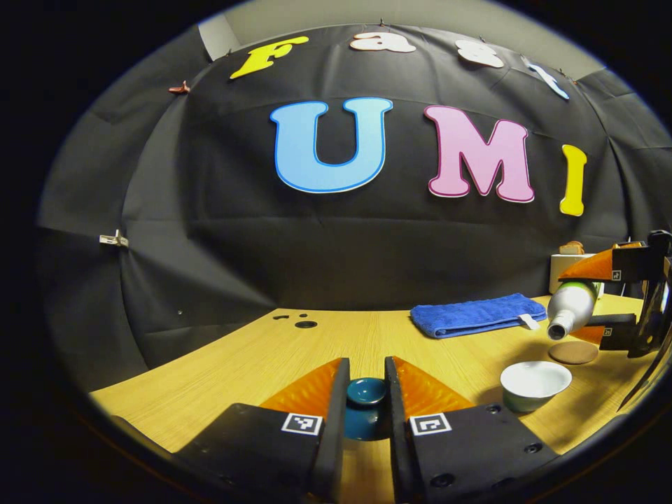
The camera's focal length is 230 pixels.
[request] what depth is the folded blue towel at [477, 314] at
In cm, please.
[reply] approximately 43.6 centimeters
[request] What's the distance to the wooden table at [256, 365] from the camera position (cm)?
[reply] approximately 30.3 centimeters
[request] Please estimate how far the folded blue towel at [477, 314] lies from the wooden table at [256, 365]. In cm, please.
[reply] approximately 48.5 centimeters
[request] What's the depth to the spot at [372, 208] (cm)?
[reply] approximately 56.0 centimeters
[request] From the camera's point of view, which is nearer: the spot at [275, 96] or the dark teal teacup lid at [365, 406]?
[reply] the dark teal teacup lid at [365, 406]
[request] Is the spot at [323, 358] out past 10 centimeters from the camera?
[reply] yes
